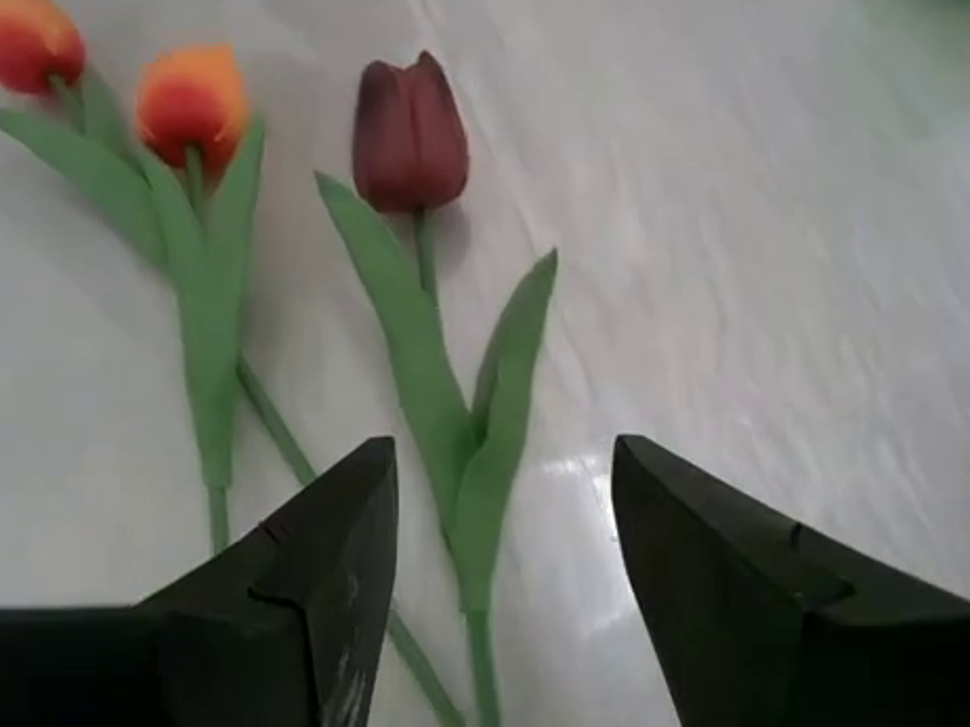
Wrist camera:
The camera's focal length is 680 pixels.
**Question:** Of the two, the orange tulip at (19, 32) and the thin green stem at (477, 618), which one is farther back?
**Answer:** The orange tulip

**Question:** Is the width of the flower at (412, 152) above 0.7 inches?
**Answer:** Yes

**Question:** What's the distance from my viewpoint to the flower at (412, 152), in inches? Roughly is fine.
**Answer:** 8 inches

